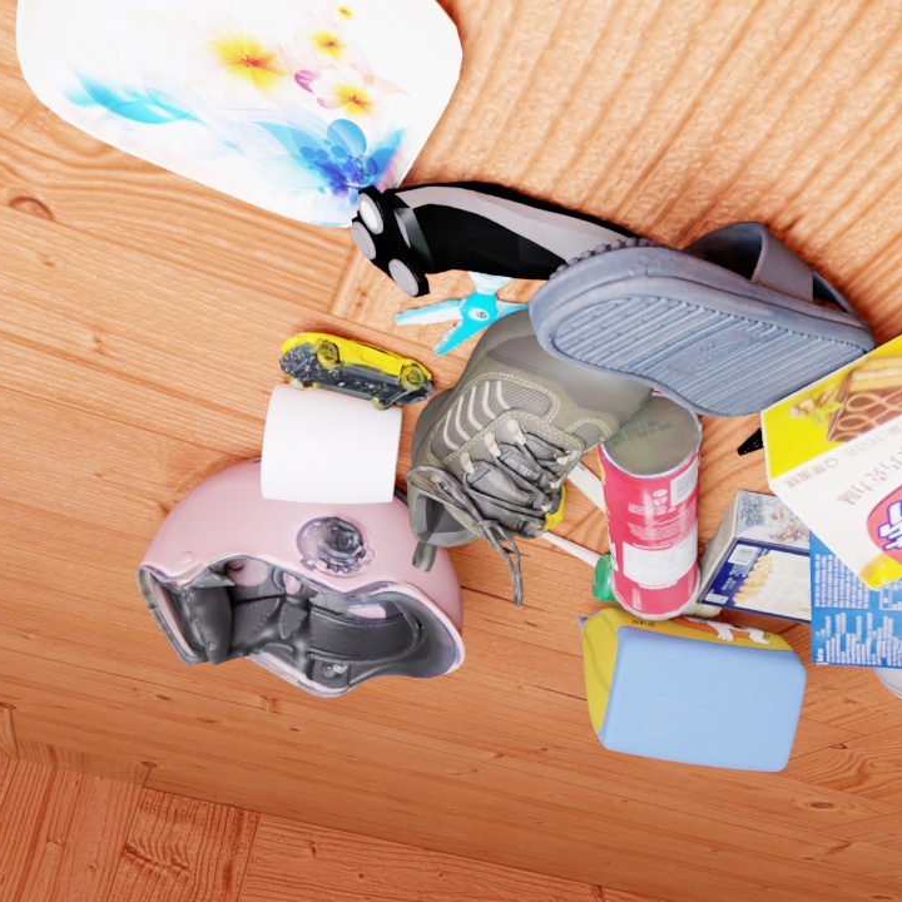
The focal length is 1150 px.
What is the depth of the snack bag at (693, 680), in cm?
98.7
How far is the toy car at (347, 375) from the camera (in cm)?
75.4
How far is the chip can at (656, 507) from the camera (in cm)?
83.2
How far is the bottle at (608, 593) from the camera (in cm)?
97.9
